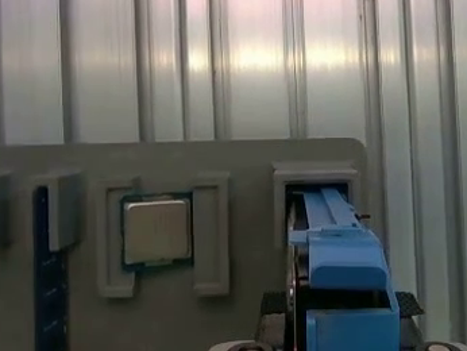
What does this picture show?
A grey panel holds a square silver computer chip between two brackets, with a blue device at a slot on the right and a ridged metallic wall behind.
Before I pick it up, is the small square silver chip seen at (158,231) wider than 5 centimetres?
no
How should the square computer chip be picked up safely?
Gently, by its edges
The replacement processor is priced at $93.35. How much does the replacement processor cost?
The replacement processor costs $93.35.
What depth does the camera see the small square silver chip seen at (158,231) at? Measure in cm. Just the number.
26.3
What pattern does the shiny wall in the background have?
Vertical ridges
